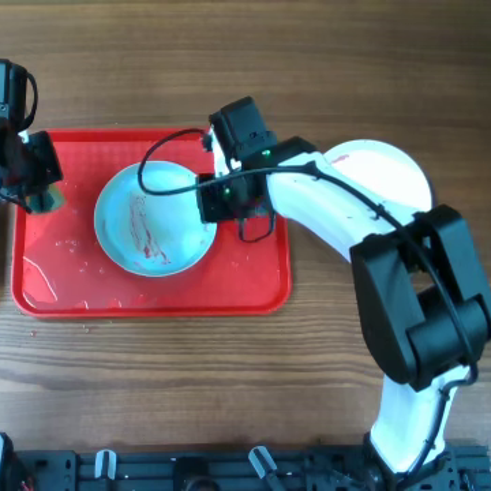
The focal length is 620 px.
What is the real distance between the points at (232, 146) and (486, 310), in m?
0.357
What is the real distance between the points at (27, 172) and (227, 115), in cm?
24.5
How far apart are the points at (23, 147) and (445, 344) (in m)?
0.485
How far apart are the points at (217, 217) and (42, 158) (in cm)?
24.3
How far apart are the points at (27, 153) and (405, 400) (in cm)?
48.0
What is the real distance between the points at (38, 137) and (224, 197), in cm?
25.1
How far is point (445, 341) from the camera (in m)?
0.498
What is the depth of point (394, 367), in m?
0.513
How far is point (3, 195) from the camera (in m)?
0.770
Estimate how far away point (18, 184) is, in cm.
73.3
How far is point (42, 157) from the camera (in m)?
0.769
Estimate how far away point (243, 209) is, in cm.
81.3
